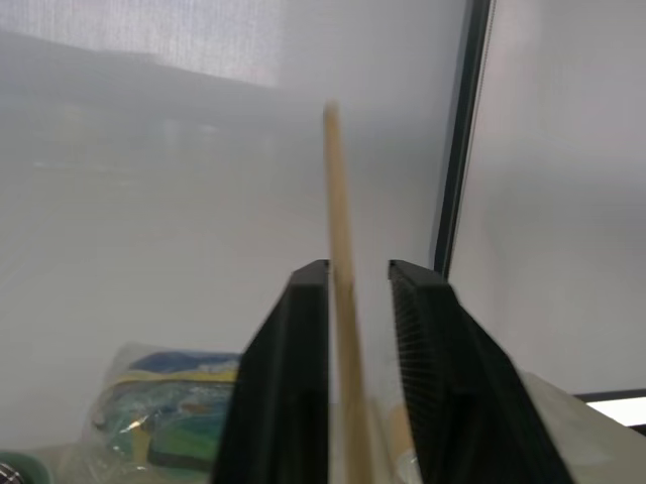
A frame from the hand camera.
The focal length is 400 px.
(1) In the actual world, the point at (304, 74) is how far from the point at (418, 247)?
Solution: 432 mm
(2) How far is the point at (145, 428) from where the picture was taken?
Solution: 403 mm
(3) Estimate the distance from the camera to the point at (304, 74).
Solution: 711 mm
(4) Which is farther out, the point at (316, 309) or the point at (418, 247)?
Solution: the point at (418, 247)
